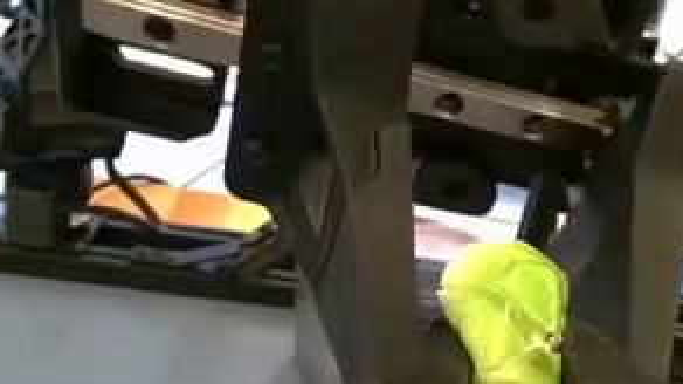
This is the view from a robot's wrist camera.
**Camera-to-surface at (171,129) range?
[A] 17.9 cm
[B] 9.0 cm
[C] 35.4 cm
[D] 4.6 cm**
A

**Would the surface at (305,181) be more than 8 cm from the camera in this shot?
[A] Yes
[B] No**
A

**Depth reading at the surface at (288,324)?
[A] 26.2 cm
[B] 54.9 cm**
B

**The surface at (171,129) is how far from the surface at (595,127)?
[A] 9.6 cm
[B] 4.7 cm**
A

